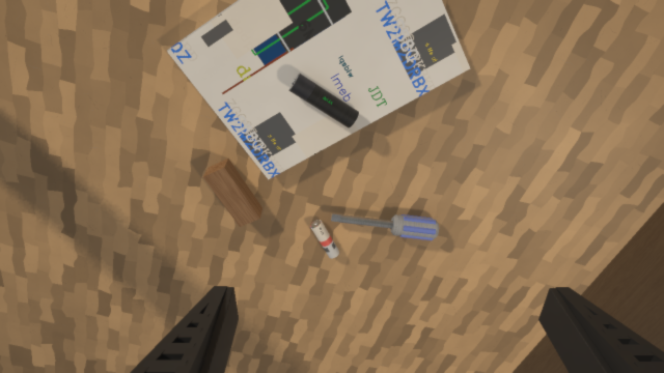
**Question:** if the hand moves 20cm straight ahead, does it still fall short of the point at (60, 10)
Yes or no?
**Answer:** Yes.

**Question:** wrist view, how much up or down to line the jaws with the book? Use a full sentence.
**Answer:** On the wrist cam picture, the book is away from where the fingers aim, vertically, by 2.3cm up.

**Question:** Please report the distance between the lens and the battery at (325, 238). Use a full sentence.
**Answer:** The z-distance from the camera to the battery at (325, 238) is 46.4cm.

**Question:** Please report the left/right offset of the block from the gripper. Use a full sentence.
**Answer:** The left/right displacement of the block relative to the tool tip is 12.1cm left.

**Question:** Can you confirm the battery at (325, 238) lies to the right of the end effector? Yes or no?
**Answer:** No.

